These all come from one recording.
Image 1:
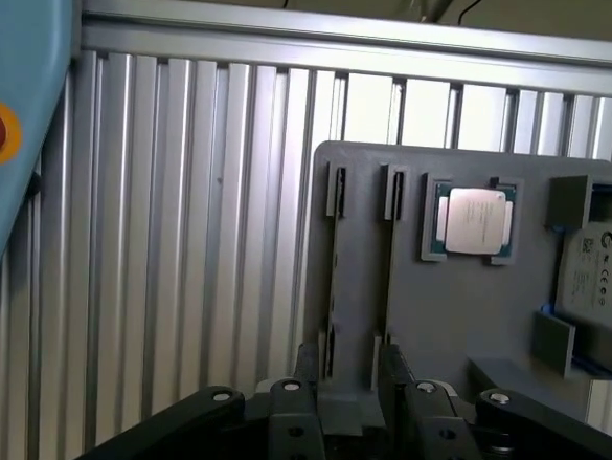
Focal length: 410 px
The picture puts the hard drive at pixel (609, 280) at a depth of 23.0 centimetres.
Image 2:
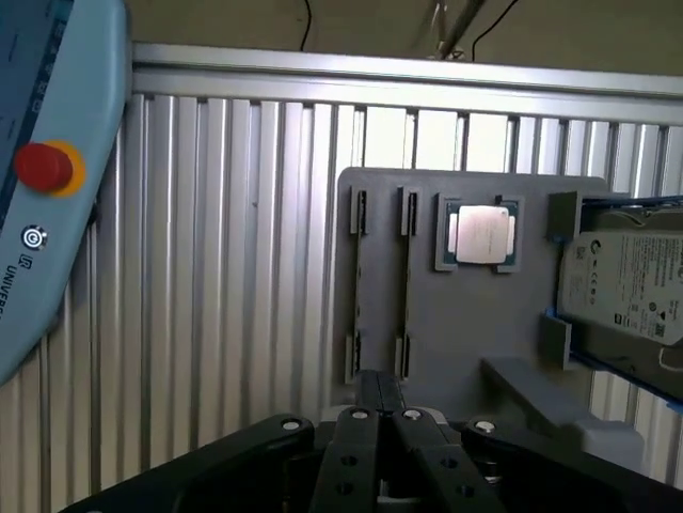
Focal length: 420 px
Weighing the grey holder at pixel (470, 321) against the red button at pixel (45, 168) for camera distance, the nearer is the red button.
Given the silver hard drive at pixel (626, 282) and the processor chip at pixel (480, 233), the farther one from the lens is the processor chip.
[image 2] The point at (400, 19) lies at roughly 111.7 centimetres from the camera.
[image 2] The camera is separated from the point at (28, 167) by 25.7 centimetres.
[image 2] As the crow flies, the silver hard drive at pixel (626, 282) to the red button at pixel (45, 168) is 36.2 centimetres.
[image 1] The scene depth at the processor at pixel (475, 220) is 26.5 centimetres.
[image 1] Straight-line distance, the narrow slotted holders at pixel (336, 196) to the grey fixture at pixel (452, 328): 12.5 centimetres.
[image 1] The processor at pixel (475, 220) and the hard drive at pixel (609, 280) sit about 8.1 centimetres from each other.
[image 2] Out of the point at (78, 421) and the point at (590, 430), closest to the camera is the point at (590, 430).
